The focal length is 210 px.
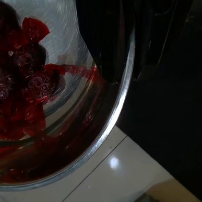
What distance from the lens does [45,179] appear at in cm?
11.5

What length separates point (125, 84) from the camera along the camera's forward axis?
0.09 metres

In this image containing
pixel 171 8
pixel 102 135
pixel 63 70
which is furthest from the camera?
pixel 63 70

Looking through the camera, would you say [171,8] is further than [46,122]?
No

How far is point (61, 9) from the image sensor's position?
0.14m

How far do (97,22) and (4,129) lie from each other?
125 millimetres

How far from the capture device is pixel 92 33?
7.4 centimetres

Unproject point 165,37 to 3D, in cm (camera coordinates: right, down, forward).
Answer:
(2.3, -2.2, 7.3)

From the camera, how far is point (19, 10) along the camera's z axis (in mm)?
146

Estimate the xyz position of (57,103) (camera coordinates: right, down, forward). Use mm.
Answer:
(-29, 2, 145)

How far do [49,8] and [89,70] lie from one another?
46 millimetres

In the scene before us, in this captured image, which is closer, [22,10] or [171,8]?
[171,8]

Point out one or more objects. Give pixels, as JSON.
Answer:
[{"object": "metal bowl", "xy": [95, 124]}]

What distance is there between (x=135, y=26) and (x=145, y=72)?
2.3 centimetres

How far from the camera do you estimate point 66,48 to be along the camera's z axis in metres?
0.14

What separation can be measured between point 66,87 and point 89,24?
75 millimetres

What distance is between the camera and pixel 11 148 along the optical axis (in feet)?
0.51

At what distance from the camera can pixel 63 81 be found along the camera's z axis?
14.3cm
